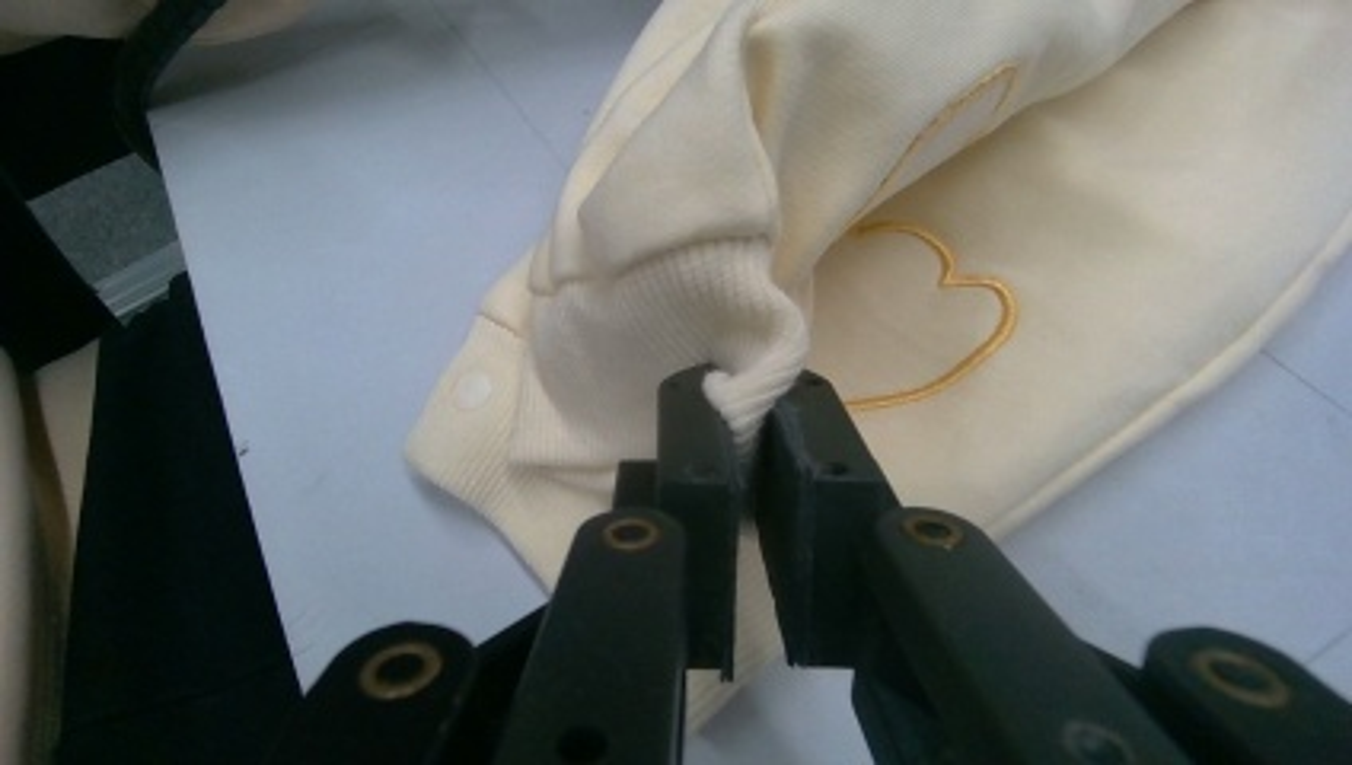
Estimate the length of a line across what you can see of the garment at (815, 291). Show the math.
Real size ≈ 18.0 cm
Opposite edges: (492, 291), (1305, 291)
Apparent size = 1305 − 492 = 813 px
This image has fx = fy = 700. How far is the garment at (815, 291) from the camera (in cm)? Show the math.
Depth = focal length × real size ÷ apparent size = 700 × 18.0 ÷ 813 = 15.5 cm
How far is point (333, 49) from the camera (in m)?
0.249
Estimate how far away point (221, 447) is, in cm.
26.5
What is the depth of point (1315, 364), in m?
0.143
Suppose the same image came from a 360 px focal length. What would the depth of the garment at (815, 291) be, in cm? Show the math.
Depth = focal length × real size ÷ apparent size = 360 × 18.0 ÷ 813 = 8.0 cm
